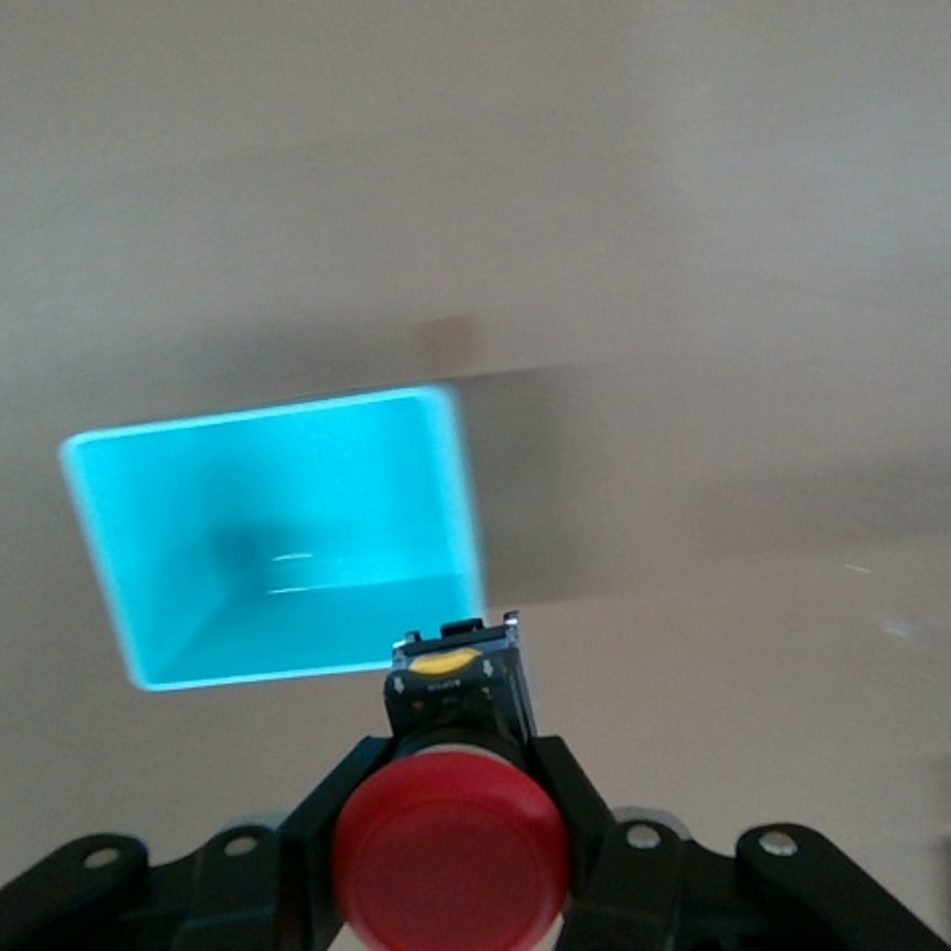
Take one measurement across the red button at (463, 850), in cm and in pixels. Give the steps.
True size ≈ 3.6 cm
Opposite edges: (333, 850), (567, 850)
Size in pixels = 567 − 333 = 234 px
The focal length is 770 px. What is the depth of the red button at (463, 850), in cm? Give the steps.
Depth = focal length × true size ÷ size in pixels = 770 × 3.6 ÷ 234 = 11.8 cm
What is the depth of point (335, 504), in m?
0.36
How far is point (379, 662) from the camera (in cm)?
30.2
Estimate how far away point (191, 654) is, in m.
0.33
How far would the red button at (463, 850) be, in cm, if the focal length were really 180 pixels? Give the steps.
Depth = focal length × true size ÷ size in pixels = 180 × 3.6 ÷ 234 = 2.8 cm
